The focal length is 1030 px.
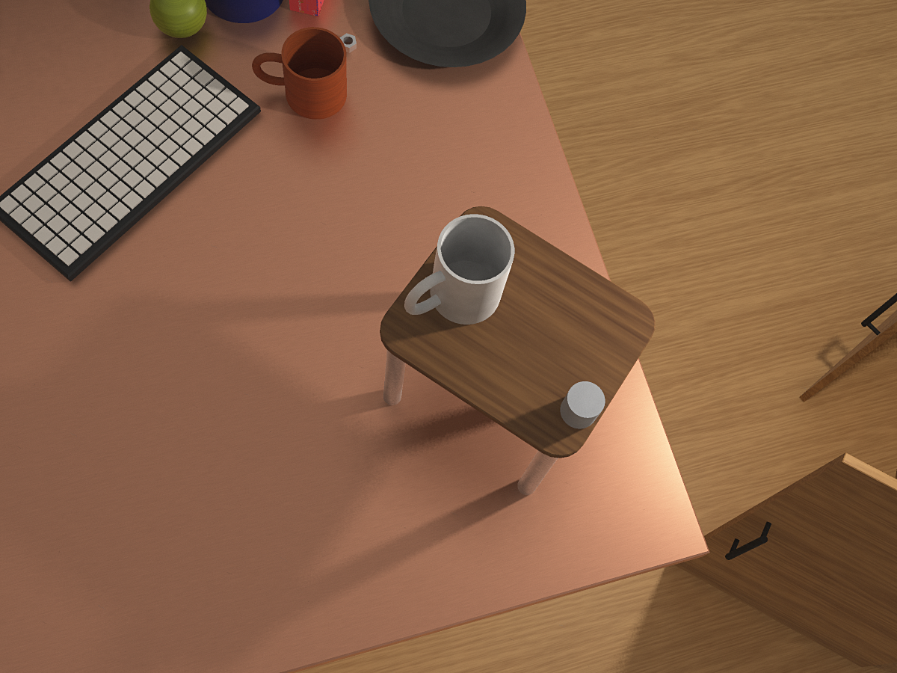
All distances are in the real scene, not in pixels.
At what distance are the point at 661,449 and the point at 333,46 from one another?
60.0 cm

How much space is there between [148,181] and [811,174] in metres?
1.665

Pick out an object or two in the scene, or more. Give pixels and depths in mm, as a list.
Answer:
- cylinder [582,404]: 898 mm

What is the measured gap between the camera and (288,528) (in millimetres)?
1056

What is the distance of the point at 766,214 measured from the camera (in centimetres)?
229.1

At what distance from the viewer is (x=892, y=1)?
254.7 centimetres

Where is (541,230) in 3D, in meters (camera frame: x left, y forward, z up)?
(-0.109, 1.207, 0.124)

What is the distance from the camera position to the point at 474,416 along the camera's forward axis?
111.7 cm

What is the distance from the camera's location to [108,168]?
1.173 m

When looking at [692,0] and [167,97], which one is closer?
[167,97]

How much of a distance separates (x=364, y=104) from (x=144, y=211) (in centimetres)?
29.4

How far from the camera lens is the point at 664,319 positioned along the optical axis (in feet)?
7.138

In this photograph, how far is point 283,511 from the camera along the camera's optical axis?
1062mm

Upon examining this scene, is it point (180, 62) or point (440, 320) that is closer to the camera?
point (440, 320)

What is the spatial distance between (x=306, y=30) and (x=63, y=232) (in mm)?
358

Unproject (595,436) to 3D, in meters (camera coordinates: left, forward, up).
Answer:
(-0.160, 1.120, -0.109)

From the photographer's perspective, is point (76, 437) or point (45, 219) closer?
point (76, 437)

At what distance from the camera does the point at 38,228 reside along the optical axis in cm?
113.7
